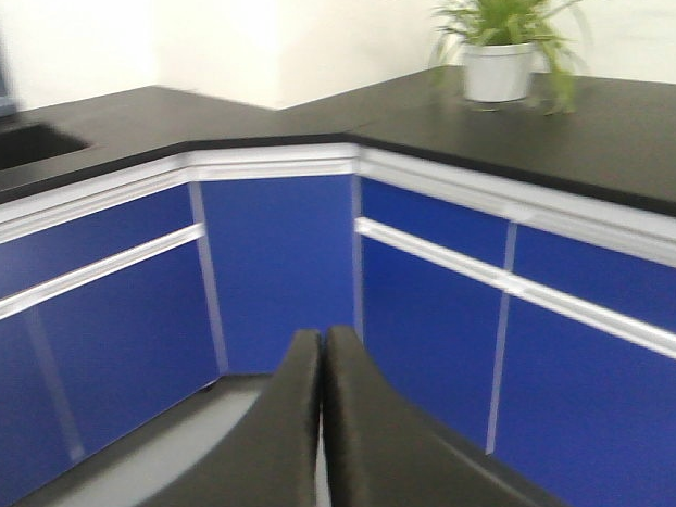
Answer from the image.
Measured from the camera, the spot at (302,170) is 1206 mm away.
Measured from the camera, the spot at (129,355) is 1276 mm away.
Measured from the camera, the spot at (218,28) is 1422 mm away.
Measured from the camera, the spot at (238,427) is 79 mm away.
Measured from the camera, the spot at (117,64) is 1687 mm away.
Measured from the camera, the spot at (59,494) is 1279 mm away.
